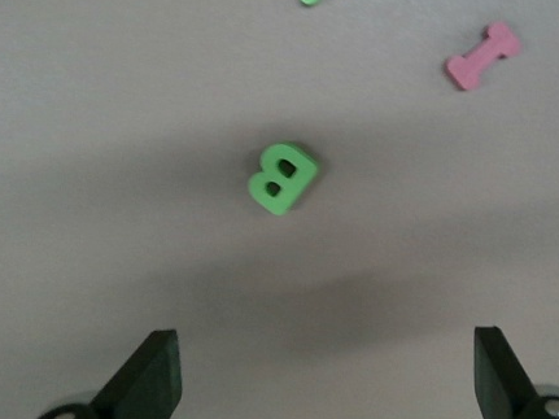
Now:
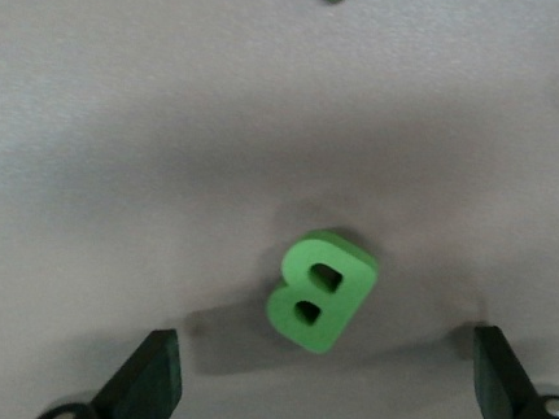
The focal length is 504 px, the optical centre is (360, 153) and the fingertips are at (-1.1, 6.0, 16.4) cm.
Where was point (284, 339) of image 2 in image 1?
[257, 205]
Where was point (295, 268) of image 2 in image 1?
[268, 160]
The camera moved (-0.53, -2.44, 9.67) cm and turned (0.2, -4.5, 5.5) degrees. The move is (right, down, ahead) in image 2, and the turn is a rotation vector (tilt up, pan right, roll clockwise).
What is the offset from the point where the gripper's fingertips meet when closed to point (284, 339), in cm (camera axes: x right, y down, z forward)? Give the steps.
Match in image 1: (257, 205)
Lens distortion: small
With the camera's turn undone = (257, 205) rotated by (-0.2, 4.5, -5.5) degrees = (303, 214)
Parallax in y = 214 − 339 = -125 px
Pixels from centre = 214 − 153 = 61 px
Depth = (focal length × move down − pixels from centre × move ahead) / parallax = (504 × (-2.44) − 61 × 9.67) / (-125) = (-1229.76 − 589.87) / (-125) = -1819.63 / (-125) = 14.6 cm
Right of the camera = (x − centre x) × depth / focal length = (284 − 360) × 14.6 / 504 = -2.2 cm
Down from the camera = (y − centre y) × depth / focal length = (339 − 153) × 14.6 / 504 = 5.4 cm
Offset = (right, down, depth) − fingertips = (-2.2, 5.4, 14.6) − (-1.1, 6.0, 16.4) = (-1.1, -0.6, -1.8) cm
Between the fingers? yes
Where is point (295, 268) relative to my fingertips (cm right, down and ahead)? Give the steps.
Match in image 1: (268, 160)
Lens distortion: small
With the camera's turn undone = (268, 160) rotated by (-0.2, 4.5, -5.5) degrees = (310, 168)
Parallax in y = 168 − 268 = -100 px
Pixels from centre = 168 − 153 = 15 px
Depth = (focal length × move down − pixels from centre × move ahead) / parallax = (504 × (-2.44) − 15 × 9.67) / (-100) = (-1229.76 − 145.05) / (-100) = -1374.81 / (-100) = 13.7 cm
Right of the camera = (x − centre x) × depth / focal length = (295 − 360) × 13.7 / 504 = -1.8 cm
Down from the camera = (y − centre y) × depth / focal length = (268 − 153) × 13.7 / 504 = 3.1 cm
Offset = (right, down, depth) − fingertips = (-1.8, 3.1, 13.7) − (-1.1, 6.0, 16.4) = (-0.7, -2.9, -2.7) cm
Between the fingers? no
